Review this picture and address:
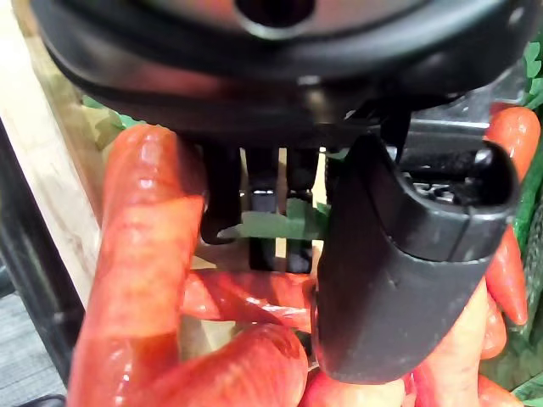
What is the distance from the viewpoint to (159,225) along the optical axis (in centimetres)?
6.3

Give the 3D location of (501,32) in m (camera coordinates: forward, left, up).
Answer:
(0.038, -0.034, 0.028)

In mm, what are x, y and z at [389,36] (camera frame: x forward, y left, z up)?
(38, -16, 27)

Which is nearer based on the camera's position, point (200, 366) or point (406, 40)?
point (406, 40)

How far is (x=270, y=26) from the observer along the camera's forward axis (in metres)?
0.04

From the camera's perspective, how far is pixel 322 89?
0.148 feet

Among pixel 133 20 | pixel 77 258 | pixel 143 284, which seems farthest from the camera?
pixel 77 258

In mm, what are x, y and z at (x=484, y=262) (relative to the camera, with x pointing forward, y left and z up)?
(44, -35, -8)

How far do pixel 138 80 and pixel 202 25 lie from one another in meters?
0.02

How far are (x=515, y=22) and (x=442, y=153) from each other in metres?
0.02

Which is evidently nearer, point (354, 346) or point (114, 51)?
point (114, 51)

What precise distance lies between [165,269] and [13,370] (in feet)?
2.91

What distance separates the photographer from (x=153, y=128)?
68 millimetres

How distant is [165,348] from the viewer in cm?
5.8

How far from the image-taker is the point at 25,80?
8.1 cm

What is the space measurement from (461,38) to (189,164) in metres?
0.06

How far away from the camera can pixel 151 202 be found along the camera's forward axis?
0.06m

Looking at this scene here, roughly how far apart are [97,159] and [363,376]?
0.12m

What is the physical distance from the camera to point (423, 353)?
61mm

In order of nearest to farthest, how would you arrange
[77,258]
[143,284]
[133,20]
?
[133,20], [143,284], [77,258]

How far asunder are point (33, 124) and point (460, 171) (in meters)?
0.12

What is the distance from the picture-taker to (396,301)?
0.05 meters
